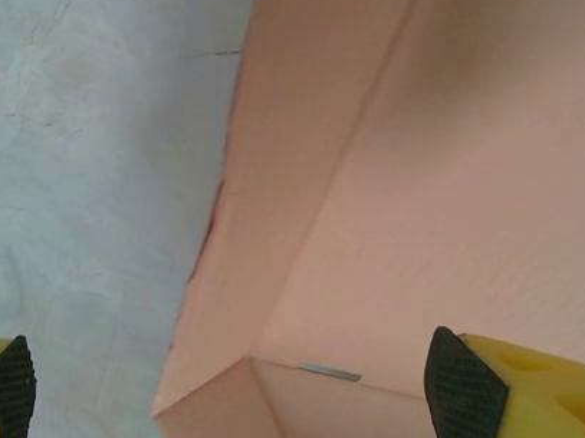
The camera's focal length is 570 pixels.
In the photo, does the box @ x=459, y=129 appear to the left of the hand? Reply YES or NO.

NO

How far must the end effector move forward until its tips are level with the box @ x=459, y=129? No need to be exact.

6 cm

